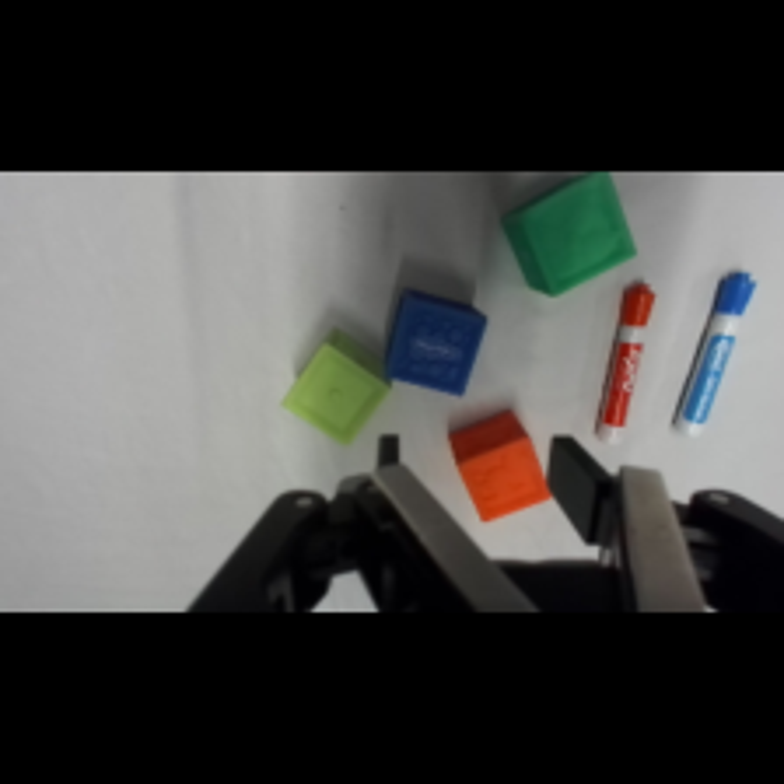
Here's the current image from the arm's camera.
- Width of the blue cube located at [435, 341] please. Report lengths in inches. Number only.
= 2.3
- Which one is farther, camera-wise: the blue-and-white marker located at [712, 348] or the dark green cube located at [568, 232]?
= blue-and-white marker
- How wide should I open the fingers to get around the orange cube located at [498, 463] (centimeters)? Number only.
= 5.6
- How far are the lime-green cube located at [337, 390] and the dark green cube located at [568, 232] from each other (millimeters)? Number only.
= 178
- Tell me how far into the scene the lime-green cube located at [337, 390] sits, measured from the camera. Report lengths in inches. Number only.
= 11.5
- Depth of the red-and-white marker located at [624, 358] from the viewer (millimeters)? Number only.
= 324
